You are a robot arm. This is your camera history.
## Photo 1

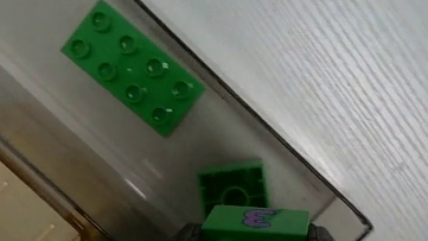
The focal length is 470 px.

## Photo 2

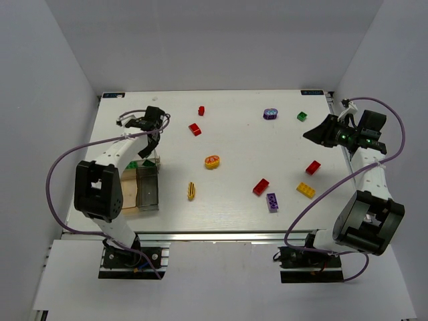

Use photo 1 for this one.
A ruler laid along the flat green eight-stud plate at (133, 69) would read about 6 centimeters.
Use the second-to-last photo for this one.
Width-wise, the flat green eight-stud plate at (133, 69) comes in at 3 centimeters.
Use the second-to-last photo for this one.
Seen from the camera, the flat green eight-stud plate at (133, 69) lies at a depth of 22 centimeters.
